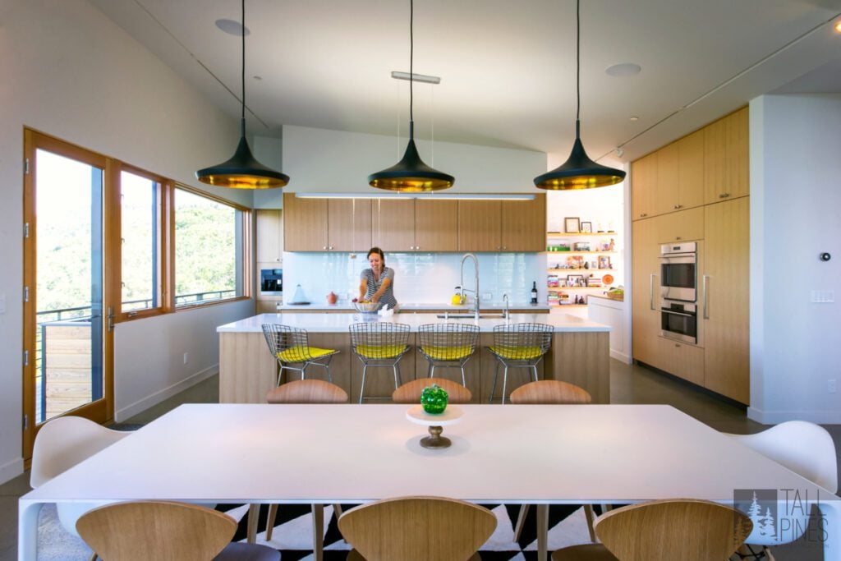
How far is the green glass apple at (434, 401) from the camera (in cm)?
172.3
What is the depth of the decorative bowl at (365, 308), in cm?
409.4
